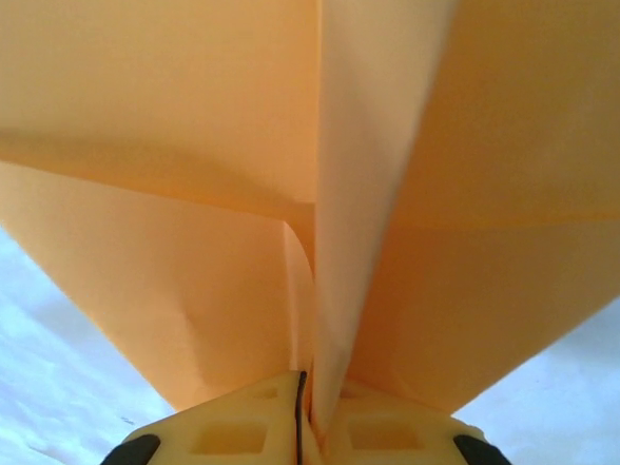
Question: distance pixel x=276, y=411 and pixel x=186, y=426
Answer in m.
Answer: Close to 0.015 m.

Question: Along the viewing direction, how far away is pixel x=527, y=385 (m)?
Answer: It's 0.106 m away.

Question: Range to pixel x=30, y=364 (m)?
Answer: Estimated at 0.151 m.

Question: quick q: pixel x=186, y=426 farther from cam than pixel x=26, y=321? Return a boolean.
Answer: False

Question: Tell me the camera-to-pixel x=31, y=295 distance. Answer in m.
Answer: 0.136 m or so.

